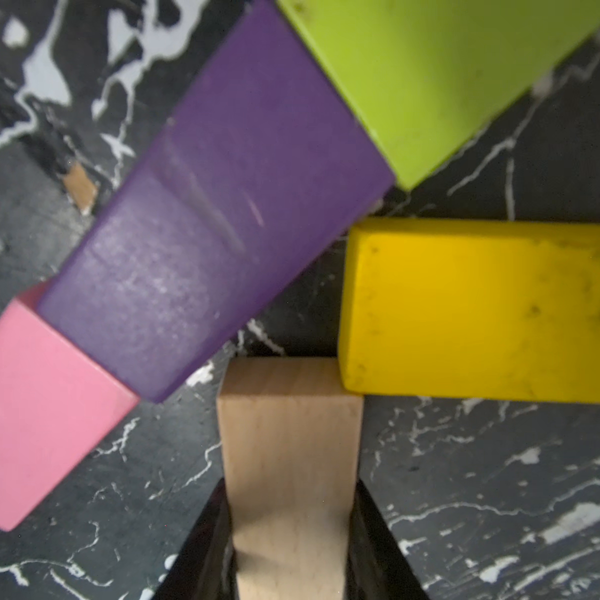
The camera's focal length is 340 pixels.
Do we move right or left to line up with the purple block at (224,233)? left
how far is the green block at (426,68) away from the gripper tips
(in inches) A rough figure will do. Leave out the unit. 4
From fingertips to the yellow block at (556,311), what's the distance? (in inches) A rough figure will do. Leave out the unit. 3
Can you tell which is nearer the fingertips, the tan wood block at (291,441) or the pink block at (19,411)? tan wood block
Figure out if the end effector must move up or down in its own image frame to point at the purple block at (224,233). up
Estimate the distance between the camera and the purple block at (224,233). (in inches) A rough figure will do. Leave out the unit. 2
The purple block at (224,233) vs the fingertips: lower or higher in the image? higher
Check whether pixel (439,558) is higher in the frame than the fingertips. no
